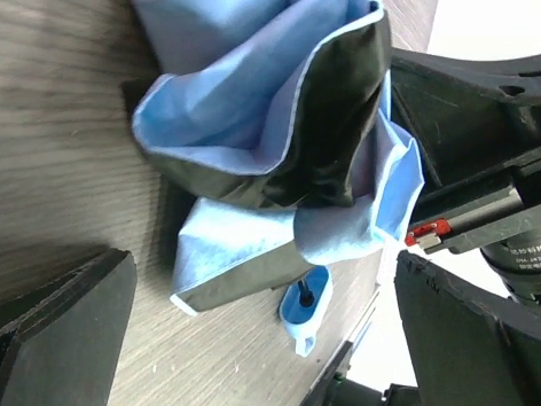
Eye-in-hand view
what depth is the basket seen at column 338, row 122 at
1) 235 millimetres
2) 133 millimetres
2)

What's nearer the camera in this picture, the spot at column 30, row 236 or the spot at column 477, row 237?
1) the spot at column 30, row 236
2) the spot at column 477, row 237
1)

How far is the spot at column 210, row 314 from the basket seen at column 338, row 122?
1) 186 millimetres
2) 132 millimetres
2)

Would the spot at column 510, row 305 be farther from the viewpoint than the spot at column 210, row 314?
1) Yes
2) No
2)

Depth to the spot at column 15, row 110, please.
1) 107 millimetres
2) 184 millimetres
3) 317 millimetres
1)

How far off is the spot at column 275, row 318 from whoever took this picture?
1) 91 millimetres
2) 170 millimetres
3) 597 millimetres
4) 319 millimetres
4)

